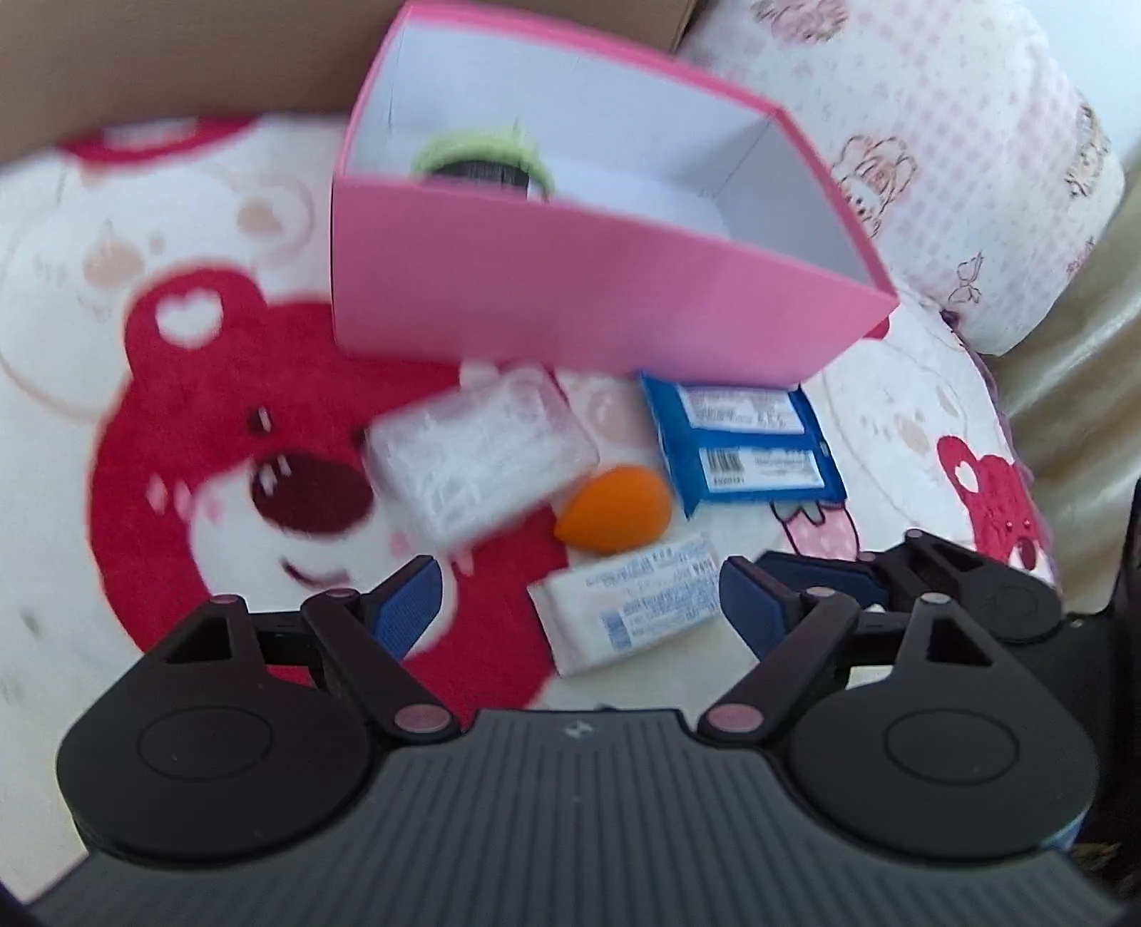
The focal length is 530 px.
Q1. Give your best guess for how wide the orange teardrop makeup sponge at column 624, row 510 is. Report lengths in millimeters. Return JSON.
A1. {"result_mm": 36}

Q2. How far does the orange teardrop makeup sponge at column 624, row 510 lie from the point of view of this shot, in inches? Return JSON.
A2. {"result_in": 9.1}

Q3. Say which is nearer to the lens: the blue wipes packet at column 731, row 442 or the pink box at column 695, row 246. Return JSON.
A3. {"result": "pink box"}

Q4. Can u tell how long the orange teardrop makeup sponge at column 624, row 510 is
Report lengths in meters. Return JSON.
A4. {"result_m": 0.055}

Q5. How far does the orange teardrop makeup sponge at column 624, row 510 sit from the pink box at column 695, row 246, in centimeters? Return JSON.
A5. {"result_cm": 11.7}

